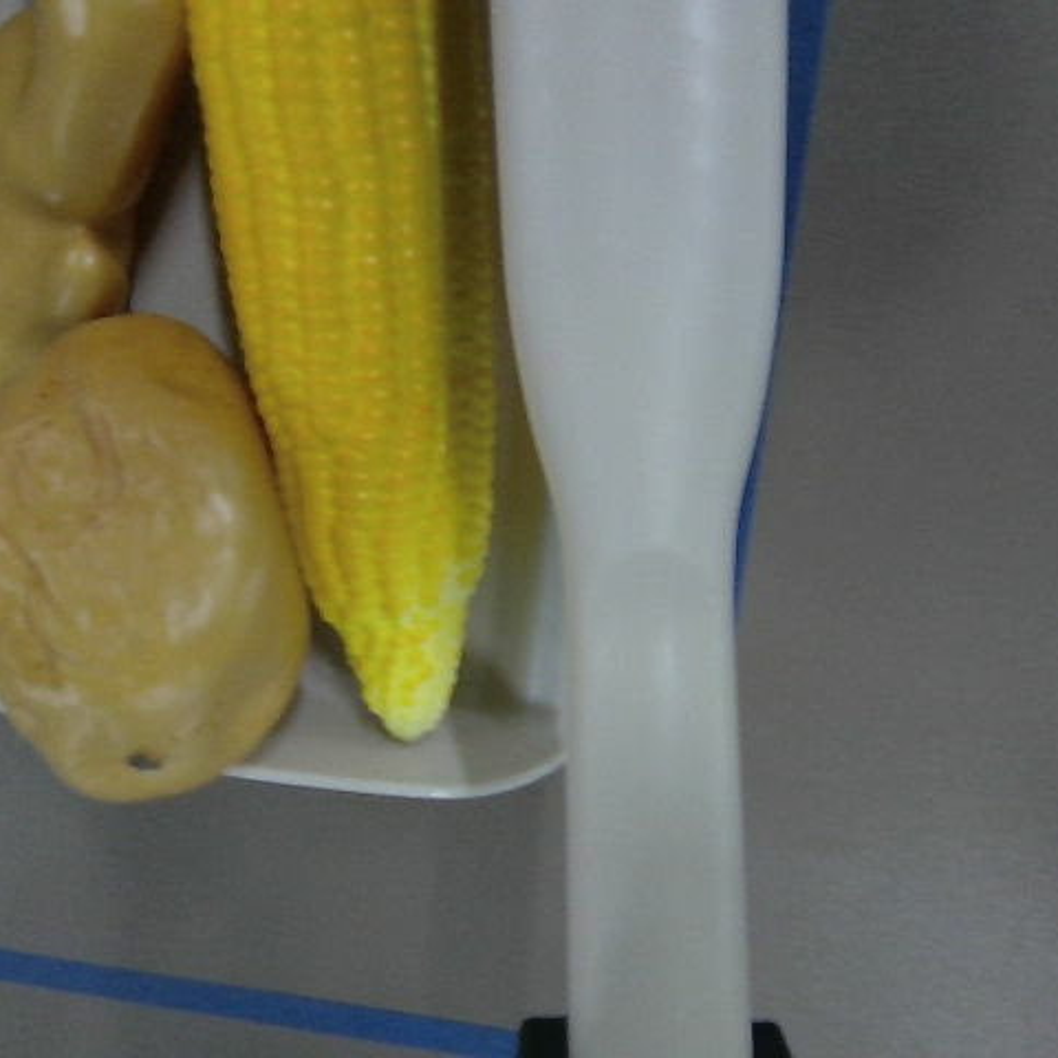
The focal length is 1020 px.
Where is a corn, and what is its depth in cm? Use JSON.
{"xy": [349, 122], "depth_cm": 17.0}
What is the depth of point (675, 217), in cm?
12.2
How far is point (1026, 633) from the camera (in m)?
0.226
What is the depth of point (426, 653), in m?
0.204
